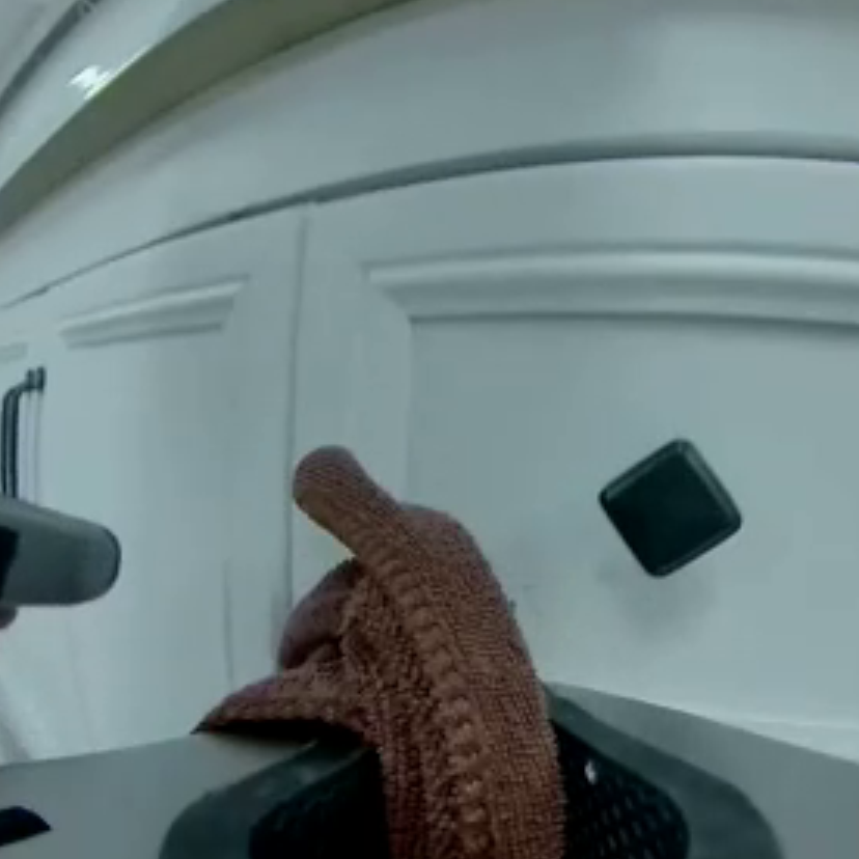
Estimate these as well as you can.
Jaw opening for the black knob? Answer in a sentence.
The span of the black knob from edge to edge is 29 mm.
From where this photo was taken, how far away is the black knob? Answer in a sentence.
The black knob is at a depth of 114 mm.
the depth at the sink cabinet? Answer in a sentence.
The sink cabinet has a depth from the camera of 117 mm.
